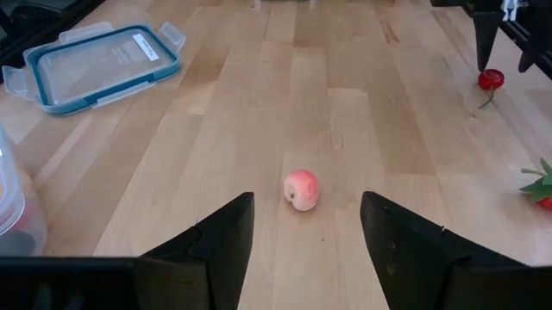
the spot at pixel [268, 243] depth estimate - 21.4 cm
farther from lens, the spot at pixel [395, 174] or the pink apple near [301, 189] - the spot at pixel [395, 174]
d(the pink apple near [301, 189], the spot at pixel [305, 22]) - 35.4 cm
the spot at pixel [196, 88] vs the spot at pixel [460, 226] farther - the spot at pixel [196, 88]
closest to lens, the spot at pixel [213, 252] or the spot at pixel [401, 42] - the spot at pixel [213, 252]
